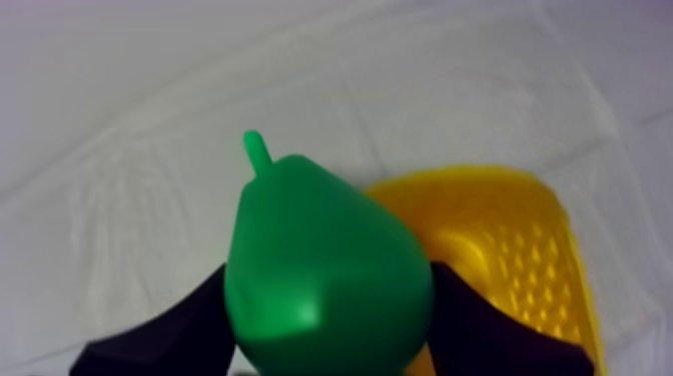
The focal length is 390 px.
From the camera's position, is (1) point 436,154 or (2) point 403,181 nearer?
(2) point 403,181

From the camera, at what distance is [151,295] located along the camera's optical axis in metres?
0.303

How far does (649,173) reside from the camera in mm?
289

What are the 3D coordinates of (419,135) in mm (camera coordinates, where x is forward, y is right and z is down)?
(319, 59, -45)

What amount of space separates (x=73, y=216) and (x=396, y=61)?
0.361 meters

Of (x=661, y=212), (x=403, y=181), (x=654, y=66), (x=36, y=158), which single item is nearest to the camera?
(x=403, y=181)

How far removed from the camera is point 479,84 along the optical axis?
0.327 meters

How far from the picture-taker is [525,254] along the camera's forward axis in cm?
24.0

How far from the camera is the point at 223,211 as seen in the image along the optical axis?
1.041ft

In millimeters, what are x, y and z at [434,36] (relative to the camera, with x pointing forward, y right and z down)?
(344, 82, -146)

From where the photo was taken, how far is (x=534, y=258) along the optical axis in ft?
0.758

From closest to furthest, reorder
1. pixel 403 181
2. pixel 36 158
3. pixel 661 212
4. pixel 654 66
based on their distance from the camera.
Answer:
pixel 403 181 < pixel 661 212 < pixel 654 66 < pixel 36 158

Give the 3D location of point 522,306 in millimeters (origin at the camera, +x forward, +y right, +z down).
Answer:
(254, 127, 85)

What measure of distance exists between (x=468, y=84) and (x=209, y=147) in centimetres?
23.9

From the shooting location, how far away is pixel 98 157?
34.7 centimetres

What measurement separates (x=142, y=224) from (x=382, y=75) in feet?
0.845

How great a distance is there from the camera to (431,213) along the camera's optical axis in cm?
27.0

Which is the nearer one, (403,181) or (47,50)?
(403,181)

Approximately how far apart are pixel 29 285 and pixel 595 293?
563mm

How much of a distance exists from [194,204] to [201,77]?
0.424ft

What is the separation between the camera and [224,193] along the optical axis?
0.322m

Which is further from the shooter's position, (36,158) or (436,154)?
(36,158)

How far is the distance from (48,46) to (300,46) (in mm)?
310
